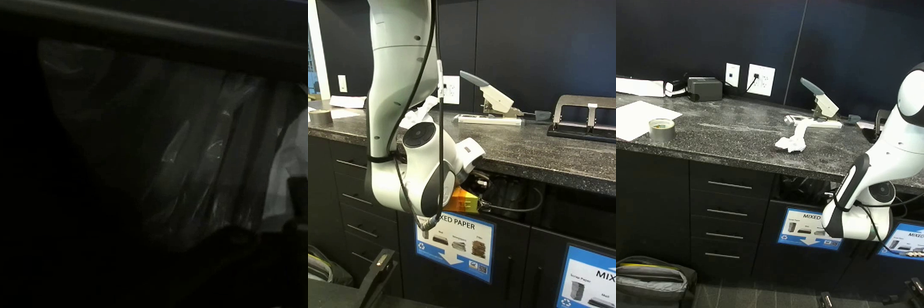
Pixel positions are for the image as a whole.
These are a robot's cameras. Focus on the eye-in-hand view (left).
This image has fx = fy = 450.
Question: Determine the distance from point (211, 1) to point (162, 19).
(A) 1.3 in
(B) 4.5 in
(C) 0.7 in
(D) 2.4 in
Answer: (C) 0.7 in

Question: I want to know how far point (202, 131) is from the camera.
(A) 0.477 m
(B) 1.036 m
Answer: (A) 0.477 m

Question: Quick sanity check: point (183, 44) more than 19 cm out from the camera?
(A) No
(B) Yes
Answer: (A) No

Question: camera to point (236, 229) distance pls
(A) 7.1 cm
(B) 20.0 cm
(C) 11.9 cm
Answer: (C) 11.9 cm

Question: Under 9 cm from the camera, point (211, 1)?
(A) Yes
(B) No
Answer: (B) No

